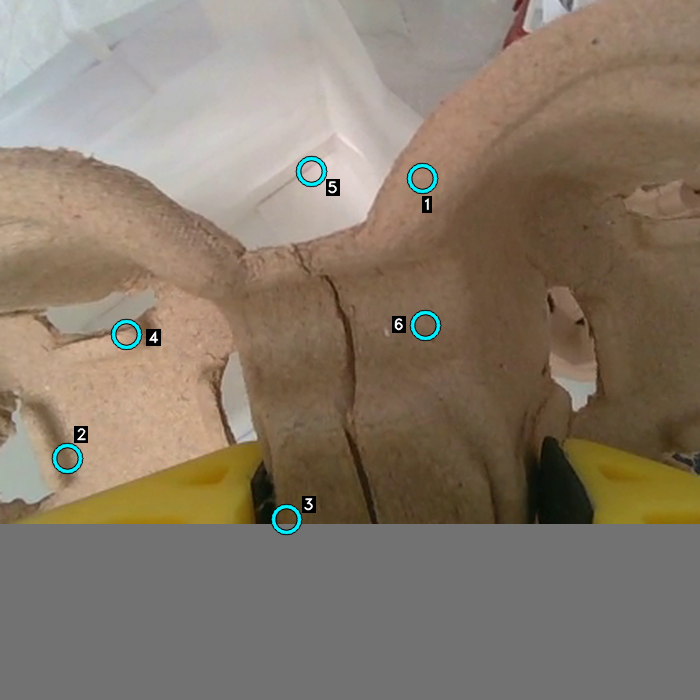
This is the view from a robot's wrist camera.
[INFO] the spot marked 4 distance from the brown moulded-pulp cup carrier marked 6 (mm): 56
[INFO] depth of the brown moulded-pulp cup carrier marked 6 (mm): 76
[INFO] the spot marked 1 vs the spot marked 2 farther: spot marked 2
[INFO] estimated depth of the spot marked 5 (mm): 456
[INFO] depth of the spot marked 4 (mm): 110
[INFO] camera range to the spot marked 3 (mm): 77
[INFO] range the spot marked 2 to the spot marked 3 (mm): 69
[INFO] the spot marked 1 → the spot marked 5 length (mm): 394
